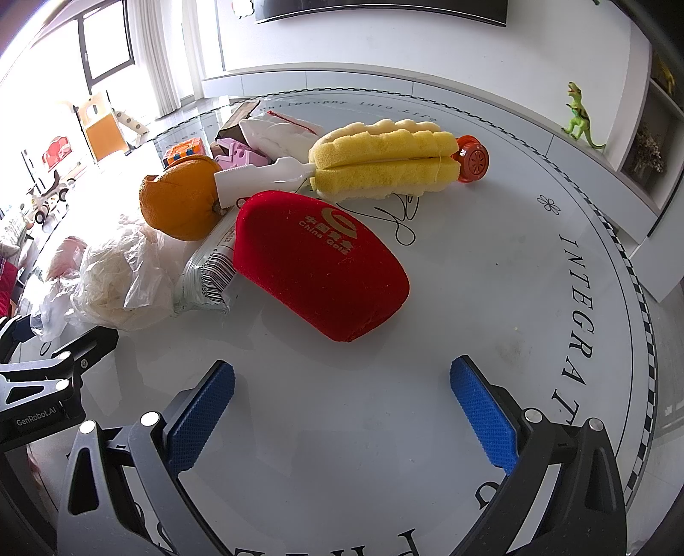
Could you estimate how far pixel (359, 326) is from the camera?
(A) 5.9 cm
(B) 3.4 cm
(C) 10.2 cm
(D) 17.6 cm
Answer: (C)
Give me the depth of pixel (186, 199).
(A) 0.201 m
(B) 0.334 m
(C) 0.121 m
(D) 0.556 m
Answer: (C)
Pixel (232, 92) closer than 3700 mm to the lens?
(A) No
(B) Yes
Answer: (B)
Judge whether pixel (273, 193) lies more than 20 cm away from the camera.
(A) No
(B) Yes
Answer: (A)
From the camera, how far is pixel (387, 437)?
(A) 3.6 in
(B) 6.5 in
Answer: (A)
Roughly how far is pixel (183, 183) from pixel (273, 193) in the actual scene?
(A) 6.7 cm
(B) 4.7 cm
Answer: (A)
